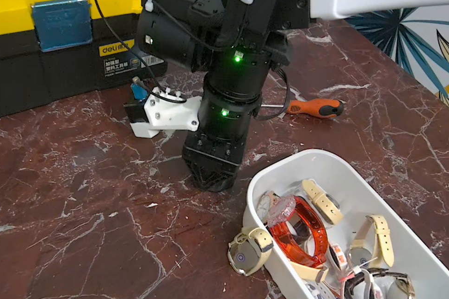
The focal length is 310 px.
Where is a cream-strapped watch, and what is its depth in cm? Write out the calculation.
Pixel: (383, 248)
Endpoints: (371, 266), (373, 215)
Apparent span = sqrt((373 - 371)^2 + (266 - 215)^2) = 51 px
Real span ≈ 5.7 cm
Distance from the camera = focal length * real span / apparent span = 310 * 5.7 / 51 = 34.6 cm
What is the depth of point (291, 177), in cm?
42.4
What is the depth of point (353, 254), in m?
0.400
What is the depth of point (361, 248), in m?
0.388
